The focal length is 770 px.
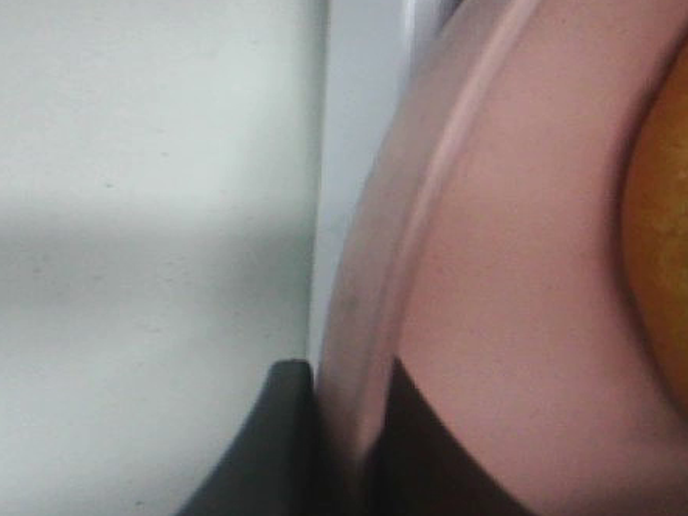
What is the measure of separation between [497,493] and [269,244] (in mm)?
107

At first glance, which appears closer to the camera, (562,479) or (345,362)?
(345,362)

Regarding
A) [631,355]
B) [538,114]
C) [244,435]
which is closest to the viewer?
[244,435]

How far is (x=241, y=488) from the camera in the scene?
0.083 metres

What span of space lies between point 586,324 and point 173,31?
102 mm

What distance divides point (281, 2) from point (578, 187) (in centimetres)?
7.7

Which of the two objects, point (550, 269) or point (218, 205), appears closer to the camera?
point (550, 269)

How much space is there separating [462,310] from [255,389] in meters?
0.068

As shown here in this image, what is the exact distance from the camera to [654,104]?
0.148 m

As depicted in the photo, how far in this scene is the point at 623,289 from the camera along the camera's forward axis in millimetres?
158

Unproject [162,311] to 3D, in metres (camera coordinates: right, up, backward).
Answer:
(-0.039, -0.012, -0.168)

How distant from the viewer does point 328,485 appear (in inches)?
3.89

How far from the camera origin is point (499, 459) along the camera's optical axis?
0.474 feet

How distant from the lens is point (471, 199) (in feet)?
0.428

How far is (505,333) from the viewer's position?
0.465 feet

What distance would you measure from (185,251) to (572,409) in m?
0.085

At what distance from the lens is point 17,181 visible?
149mm

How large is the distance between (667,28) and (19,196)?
127 millimetres

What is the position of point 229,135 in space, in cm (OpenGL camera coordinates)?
(-2.5, 2.7, -17.0)

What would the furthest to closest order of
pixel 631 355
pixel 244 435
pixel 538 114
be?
1. pixel 631 355
2. pixel 538 114
3. pixel 244 435

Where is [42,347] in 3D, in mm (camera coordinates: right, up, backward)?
(-60, -18, -156)

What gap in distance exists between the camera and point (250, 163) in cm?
17.4
